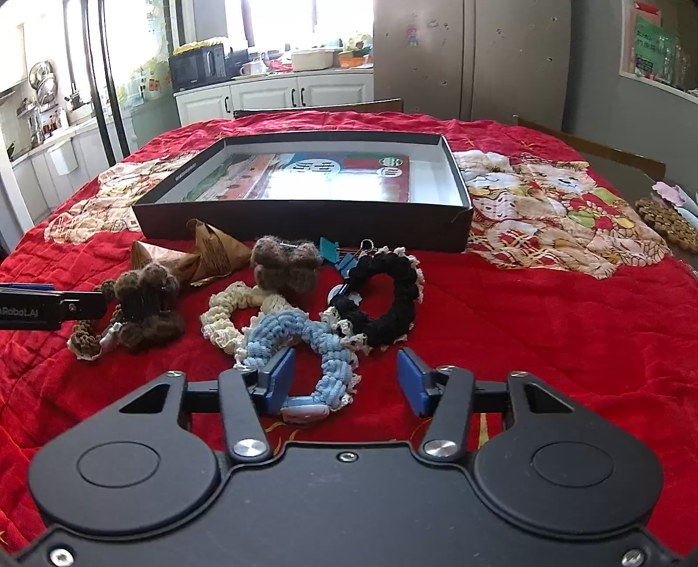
Which of these two is further from the camera: point 251,11, point 200,179? Point 251,11.
Which of these two is further from the camera: point 195,46, point 619,250? Point 195,46.
Which of these two is further from the camera: point 430,295, point 473,234? Point 473,234.
